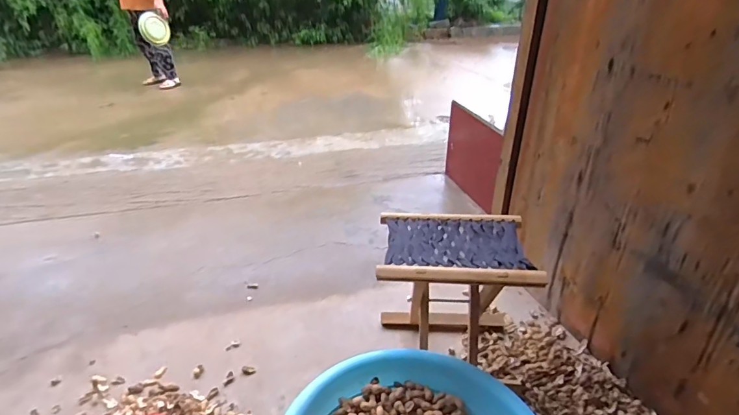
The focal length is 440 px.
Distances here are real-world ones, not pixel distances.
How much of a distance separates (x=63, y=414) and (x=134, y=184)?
148.2 cm

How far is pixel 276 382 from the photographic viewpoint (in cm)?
102.7

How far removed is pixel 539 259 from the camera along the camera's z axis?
123.1 centimetres

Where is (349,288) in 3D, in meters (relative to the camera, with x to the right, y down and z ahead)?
(-0.062, 0.244, 1.336)

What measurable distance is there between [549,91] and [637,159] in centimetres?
29.8

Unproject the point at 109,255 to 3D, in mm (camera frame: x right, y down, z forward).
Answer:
(-856, 157, 1454)

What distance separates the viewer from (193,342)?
113.5cm

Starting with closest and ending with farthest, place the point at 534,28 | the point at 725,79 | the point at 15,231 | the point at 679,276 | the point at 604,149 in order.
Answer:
the point at 725,79, the point at 679,276, the point at 604,149, the point at 534,28, the point at 15,231

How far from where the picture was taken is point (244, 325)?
119.3 centimetres

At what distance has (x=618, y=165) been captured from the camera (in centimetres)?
93.6

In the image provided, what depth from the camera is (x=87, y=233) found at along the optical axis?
62.48 inches

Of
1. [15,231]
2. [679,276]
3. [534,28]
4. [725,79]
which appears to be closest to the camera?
[725,79]

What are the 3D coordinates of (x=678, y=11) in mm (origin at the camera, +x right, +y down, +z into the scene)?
(530, -337, 758)

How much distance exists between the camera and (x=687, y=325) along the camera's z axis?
0.83 meters

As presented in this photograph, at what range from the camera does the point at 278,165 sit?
8.232 feet

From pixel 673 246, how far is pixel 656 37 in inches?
15.34

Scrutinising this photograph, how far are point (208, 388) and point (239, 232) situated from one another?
65.7 cm

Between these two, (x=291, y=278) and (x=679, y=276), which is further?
(x=291, y=278)

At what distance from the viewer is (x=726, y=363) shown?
77.3cm

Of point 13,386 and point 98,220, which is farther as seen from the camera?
point 98,220

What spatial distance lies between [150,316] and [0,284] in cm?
52.1

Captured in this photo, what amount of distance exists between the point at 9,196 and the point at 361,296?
6.113 ft

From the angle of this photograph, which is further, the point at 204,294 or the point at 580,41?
the point at 204,294
